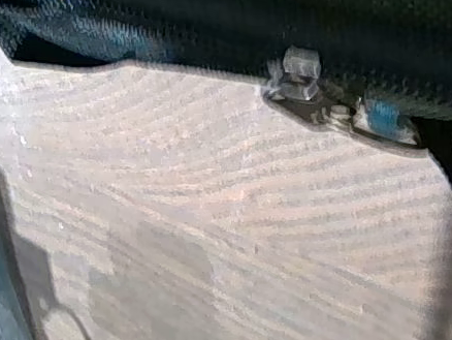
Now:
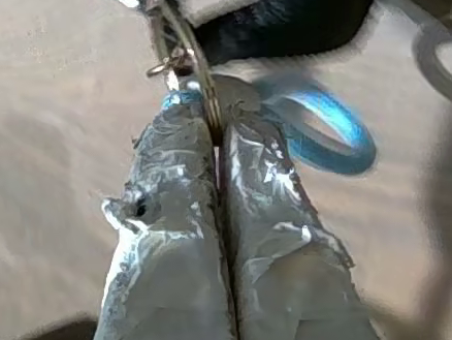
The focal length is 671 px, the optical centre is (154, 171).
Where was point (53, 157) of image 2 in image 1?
[192, 272]
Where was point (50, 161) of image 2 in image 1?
[188, 276]
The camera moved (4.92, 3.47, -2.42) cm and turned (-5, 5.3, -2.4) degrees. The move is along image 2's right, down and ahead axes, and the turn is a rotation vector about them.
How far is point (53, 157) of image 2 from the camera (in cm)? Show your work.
Same point in image 1: (192, 272)
Lens distortion: small
Without the rotation = (192, 272) rotated by (5, -5.3, 2.4) degrees = (127, 213)
Parallax in x = 127 − 53 = 74 px
Pixels from centre = 127 − 154 = -27 px
Depth = (focal length × move right − pixels from centre × move ahead) ÷ parallax = (671 × 4.92 − (-27) × (-2.42)) ÷ 74 = (3301.32 − 65.34) ÷ 74 = 3235.98 ÷ 74 = 43.7 cm
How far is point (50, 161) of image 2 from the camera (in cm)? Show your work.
Same point in image 1: (188, 276)
Lens distortion: small
Without the rotation = (188, 276) rotated by (5, -5.3, 2.4) degrees = (123, 217)
Parallax in x = 123 − 50 = 73 px
Pixels from centre = 123 − 154 = -31 px
Depth = (focal length × move right − pixels from centre × move ahead) ÷ parallax = (671 × 4.92 − (-31) × (-2.42)) ÷ 73 = (3301.32 − 75.02) ÷ 73 = 3226.3 ÷ 73 = 44.2 cm
